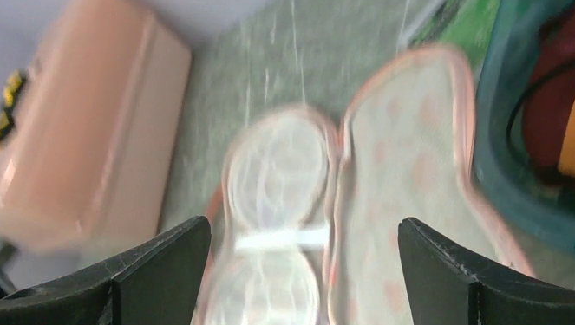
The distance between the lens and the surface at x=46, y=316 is 63mm.
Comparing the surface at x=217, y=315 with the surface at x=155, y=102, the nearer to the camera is the surface at x=217, y=315.
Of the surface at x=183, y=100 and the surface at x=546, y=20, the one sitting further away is the surface at x=183, y=100.
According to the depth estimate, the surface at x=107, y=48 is 629mm from the camera.
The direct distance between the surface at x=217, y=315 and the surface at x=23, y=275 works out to 524mm.
